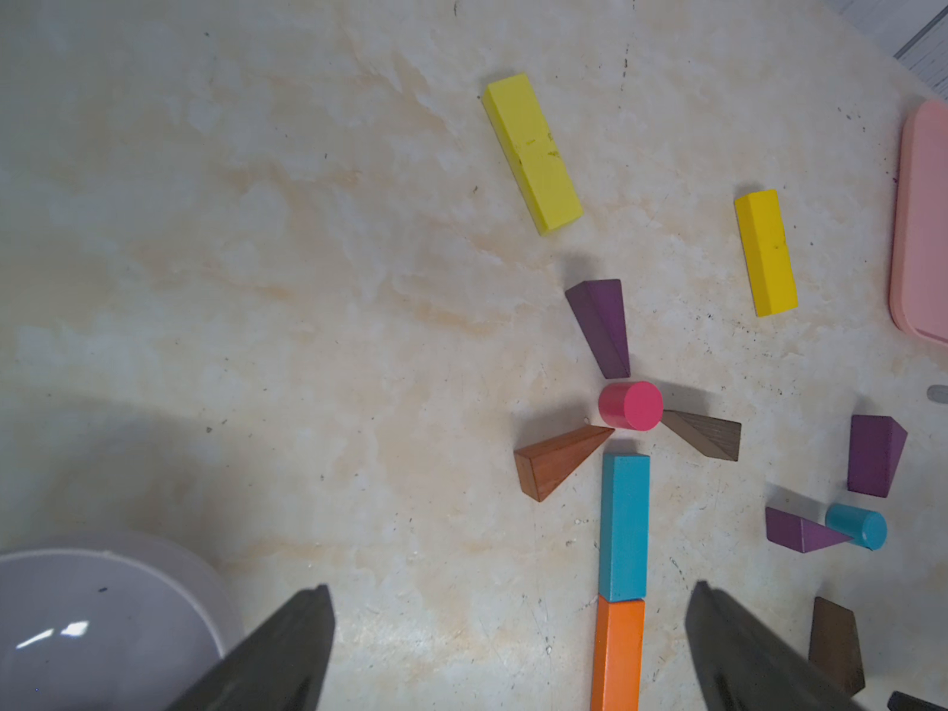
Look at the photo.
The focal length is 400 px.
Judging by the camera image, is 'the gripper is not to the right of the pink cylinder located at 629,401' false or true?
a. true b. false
a
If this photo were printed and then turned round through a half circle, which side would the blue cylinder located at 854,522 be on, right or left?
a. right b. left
b
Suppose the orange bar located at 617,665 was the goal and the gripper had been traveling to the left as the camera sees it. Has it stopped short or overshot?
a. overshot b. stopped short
a
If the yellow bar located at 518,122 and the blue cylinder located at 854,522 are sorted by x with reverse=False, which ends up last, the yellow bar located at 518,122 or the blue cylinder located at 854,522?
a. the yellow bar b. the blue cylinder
b
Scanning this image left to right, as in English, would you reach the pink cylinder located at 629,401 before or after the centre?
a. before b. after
b
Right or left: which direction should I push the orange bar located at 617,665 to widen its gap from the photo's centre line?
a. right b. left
a
